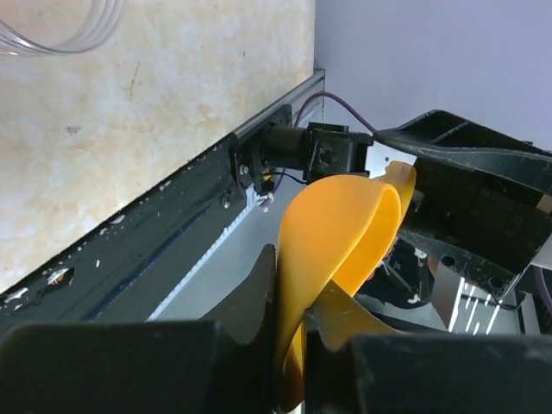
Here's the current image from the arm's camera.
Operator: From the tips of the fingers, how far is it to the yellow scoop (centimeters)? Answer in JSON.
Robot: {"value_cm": 3.7}
